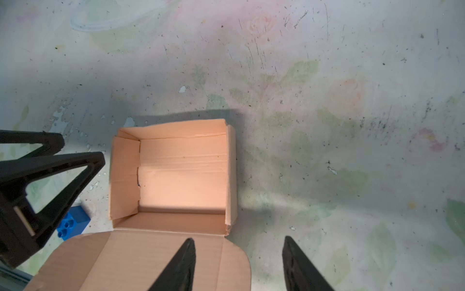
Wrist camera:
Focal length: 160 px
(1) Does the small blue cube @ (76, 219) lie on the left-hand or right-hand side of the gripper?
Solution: Hmm, left.
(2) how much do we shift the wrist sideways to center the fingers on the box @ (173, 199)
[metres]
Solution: Roughly 0.086m left.
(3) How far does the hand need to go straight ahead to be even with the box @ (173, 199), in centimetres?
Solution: 11.6cm along the approach axis.
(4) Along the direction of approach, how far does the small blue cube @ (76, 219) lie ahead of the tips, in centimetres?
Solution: Around 11.3cm to go.
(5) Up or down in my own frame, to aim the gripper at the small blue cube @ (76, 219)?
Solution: The gripper should go down.
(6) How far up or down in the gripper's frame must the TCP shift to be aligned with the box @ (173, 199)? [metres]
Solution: It's 0.071m down.
